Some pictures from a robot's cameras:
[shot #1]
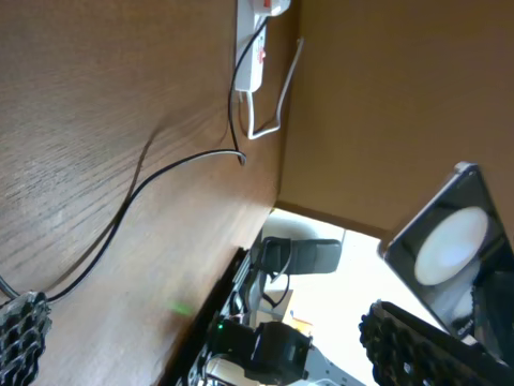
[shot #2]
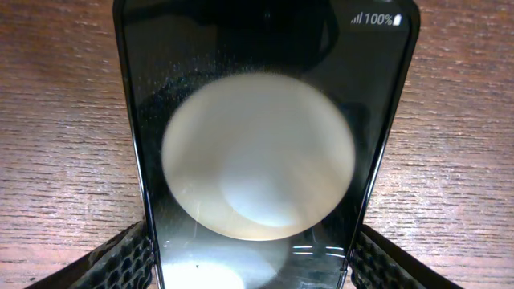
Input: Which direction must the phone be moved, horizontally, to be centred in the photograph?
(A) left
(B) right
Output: A
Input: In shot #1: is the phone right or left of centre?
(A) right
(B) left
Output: A
